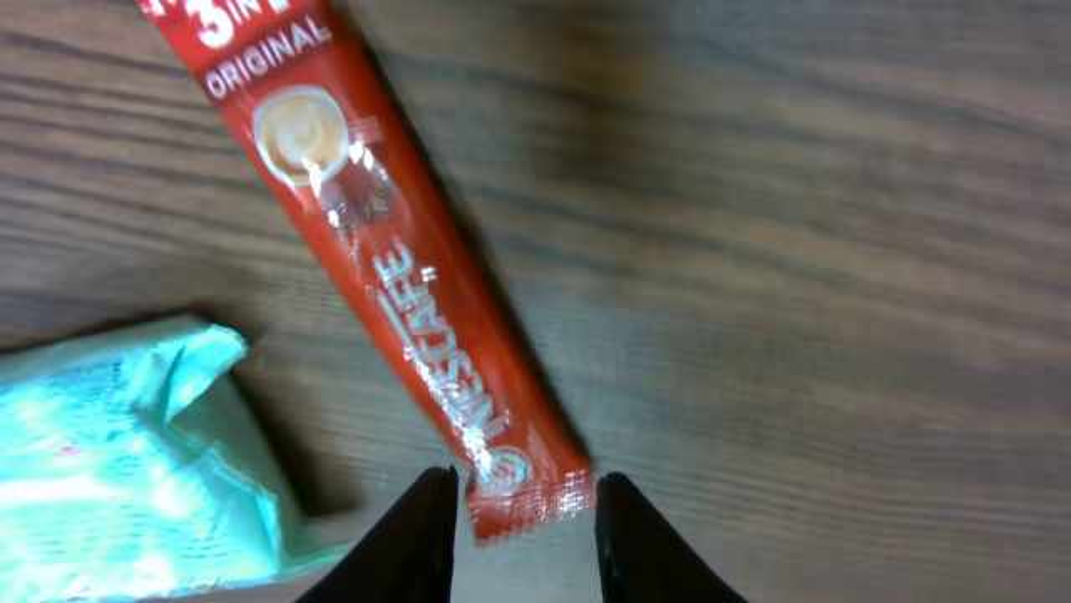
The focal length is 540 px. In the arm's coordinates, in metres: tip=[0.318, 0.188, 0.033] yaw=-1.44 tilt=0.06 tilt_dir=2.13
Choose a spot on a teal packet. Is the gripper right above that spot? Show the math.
Teal packet: at (151, 511)
Where the gripper would land: (538, 388)
Gap right in the image ≈ -0.088 m
Gap up in the image ≈ -0.025 m
Image right, in the arm's axes = (cos(yaw), sin(yaw)) = (cos(-1.44), sin(-1.44)) = (0.130, -0.991)
Image up, in the arm's axes = (-sin(yaw), cos(yaw)) = (0.991, 0.130)
Move = gap right × image right + gap up × image up = -0.088 × (0.130, -0.991) + (-0.025) × (0.991, 0.130) = (-0.036, 0.084) m
Target = tip + move = (0.318, 0.188) + (-0.036, 0.084) = (0.282, 0.272) m
Length of the move = √((-0.036)² + 0.084²) = 0.091 m
Lined up (within 0.02 m)? 0.091 ≥ 0.02, so no
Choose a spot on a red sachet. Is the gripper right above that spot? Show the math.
Red sachet: at (276, 64)
Where the gripper would land: (538, 388)
Gap right in the image ≈ -0.046 m
Gap up in the image ≈ 0.069 m
Image right, in the arm's axes = (cos(yaw), sin(yaw)) = (cos(-1.44), sin(-1.44)) = (0.130, -0.991)
Image up, in the arm's axes = (-sin(yaw), cos(yaw)) = (0.991, 0.130)
Move = gap right × image right + gap up × image up = -0.046 × (0.130, -0.991) + 0.069 × (0.991, 0.130) = (0.062, 0.055) m
Target = tip + move = (0.318, 0.188) + (0.062, 0.055) = (0.380, 0.243) m
Length of the move = √(0.062² + 0.055²) = 0.083 m
Lined up (within 0.02 m)? 0.083 ≥ 0.02, so no
